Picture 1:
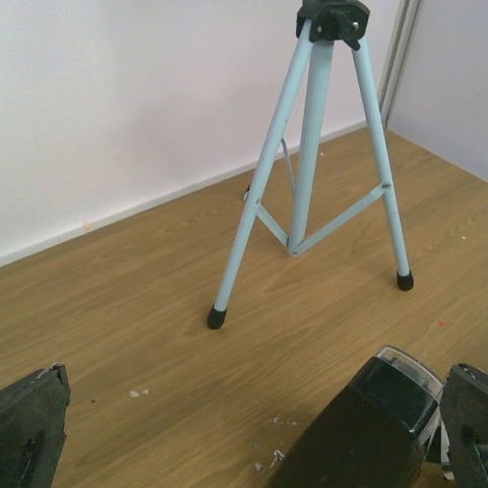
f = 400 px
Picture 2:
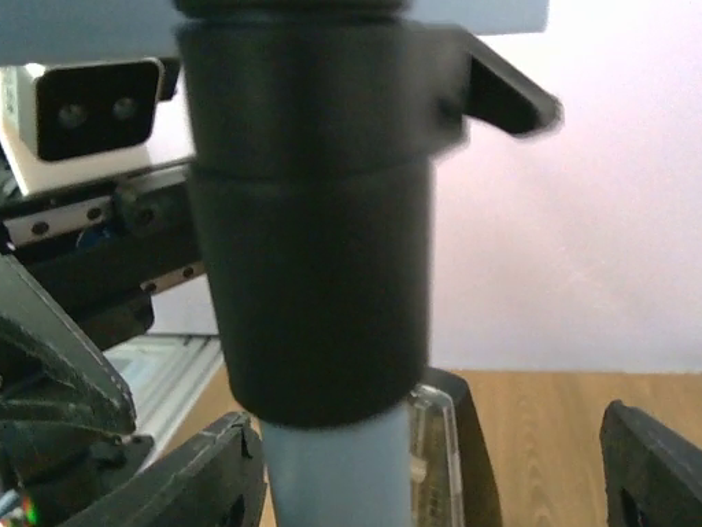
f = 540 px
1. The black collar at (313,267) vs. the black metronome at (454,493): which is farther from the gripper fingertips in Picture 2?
black metronome
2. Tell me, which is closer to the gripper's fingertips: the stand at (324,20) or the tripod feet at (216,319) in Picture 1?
stand
